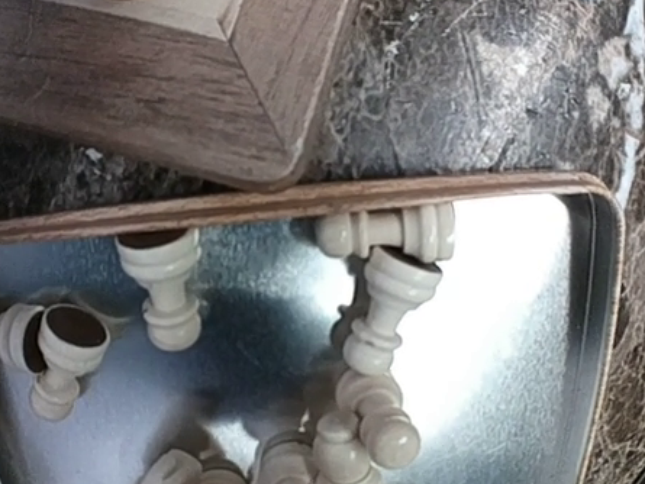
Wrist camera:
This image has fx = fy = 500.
**Question:** Could you check if the surface at x=126, y=367 is closer to the camera than 8 centimeters? Write 1 for yes and 0 for no.
**Answer:** 0

**Question:** Estimate how far from the lens the surface at x=73, y=439 is. Report lengths in cm. Reply in plain English.
**Answer:** Depth: 11.1 centimeters.

**Question:** Say whether the surface at x=77, y=126 is located less than 16 centimeters from the camera that shot this. Write 1 for yes and 0 for no.
**Answer:** 1

**Question:** What's the depth to the surface at x=516, y=181 in cm? Reply in plain English.
**Answer:** Maybe 9.9 centimeters.

